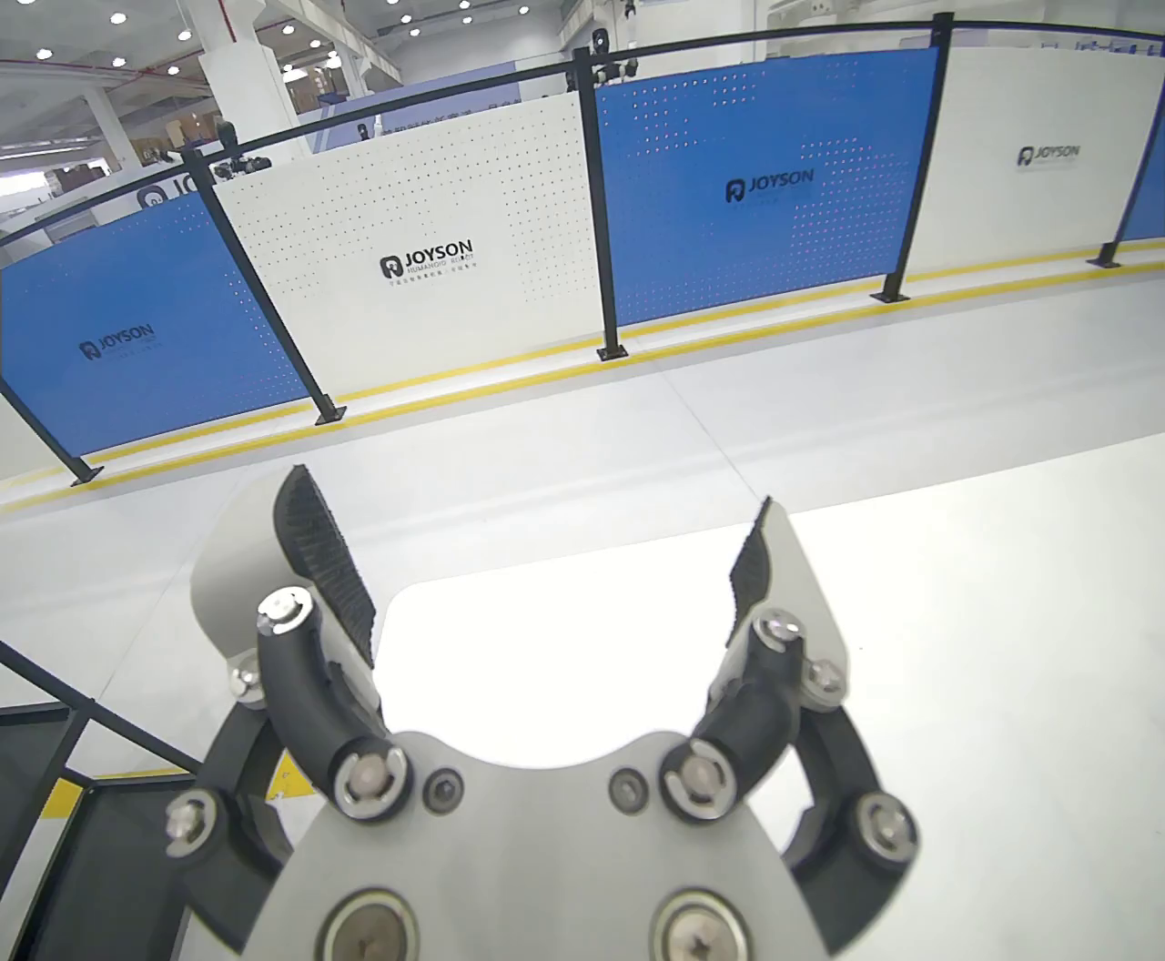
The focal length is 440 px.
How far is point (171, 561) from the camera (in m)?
1.532
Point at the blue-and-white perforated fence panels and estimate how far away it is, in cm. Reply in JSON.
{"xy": [682, 255], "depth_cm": 190.2}
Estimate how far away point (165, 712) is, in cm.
109.4
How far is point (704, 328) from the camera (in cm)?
208.0
